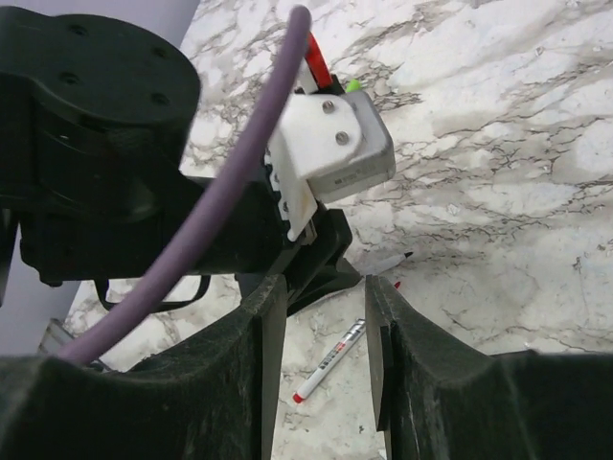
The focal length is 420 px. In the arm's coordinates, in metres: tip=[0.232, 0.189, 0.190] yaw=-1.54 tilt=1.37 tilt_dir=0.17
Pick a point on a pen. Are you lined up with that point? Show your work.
Pen: pixel (355, 331)
Going straight down, the gripper lands at: (326, 284)
Error right in the picture ≈ -0.098 m (as if seen from straight overhead; perspective puts the point's pixel right of the landing spot)
Error up in the picture ≈ 0.026 m (as if seen from straight overhead; perspective puts the point's pixel below the landing spot)
Picture right, in the arm's axes = (cos(yaw), sin(yaw)) = (cos(-1.54), sin(-1.54)) = (0.031, -1.000)
Picture up, in the arm's axes = (-sin(yaw), cos(yaw)) = (1.000, 0.031)
Move = error right * picture right + error up * picture up = -0.098 * (0.031, -1.000) + 0.026 * (1.000, 0.031) = (0.023, 0.099) m
New position = tip + move = (0.232, 0.189) + (0.023, 0.099) = (0.255, 0.288) m
Distance to move = sqrt(0.023^2 + 0.099^2) = 0.102 m
Lined up (within 0.02 m)? 0.102 >= 0.02, so no
